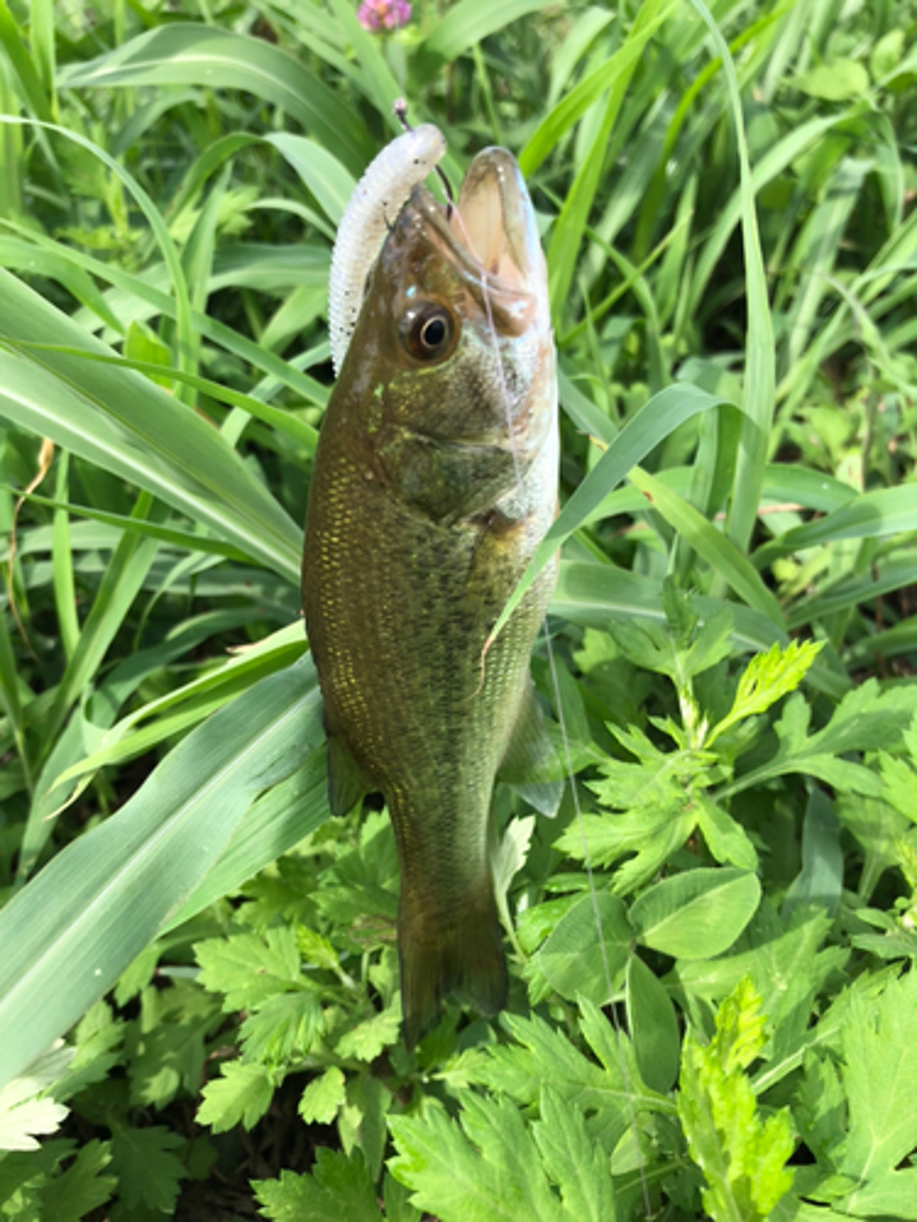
(1) In this image, which is closer: the white fishing lure at (372, 226) or pixel (145, 387)? Tell me briefly.
Solution: The white fishing lure at (372, 226) is in front.
(2) Quick one: depth of the fish at (436, 558)? No need to be exact. Tell me briefly.
Solution: About 24 cm from the camera.
(3) Please determine how far apart the fish at (436, 558) and the white fishing lure at (372, 226) are. No need to be exact. Tell me briefly.
Solution: It comes to 8 cm.
(4) Depth estimate for pixel (59, 900), please. No need to be exact. Tell me briefly.
Solution: 26 cm or so.
(5) What is the distance between the camera and pixel (157, 856)? No need to be exact. Tell me briefly.
Solution: Its depth is about 27 cm.
(6) What's the distance between pixel (157, 856) and pixel (456, 274)? No need to be exact. Tell me briefly.
Solution: Close to 17 cm.
